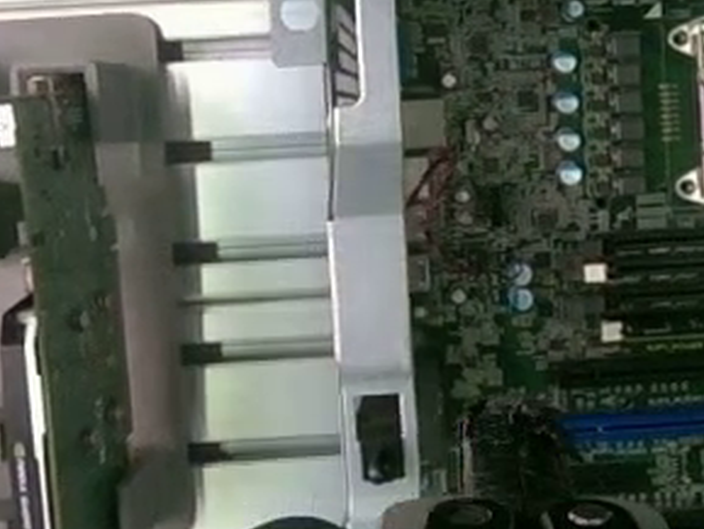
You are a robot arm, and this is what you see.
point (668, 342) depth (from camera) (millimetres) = 356
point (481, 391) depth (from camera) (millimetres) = 367
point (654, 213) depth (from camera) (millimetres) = 350
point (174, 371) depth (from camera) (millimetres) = 394
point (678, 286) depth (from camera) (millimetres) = 350
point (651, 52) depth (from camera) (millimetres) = 341
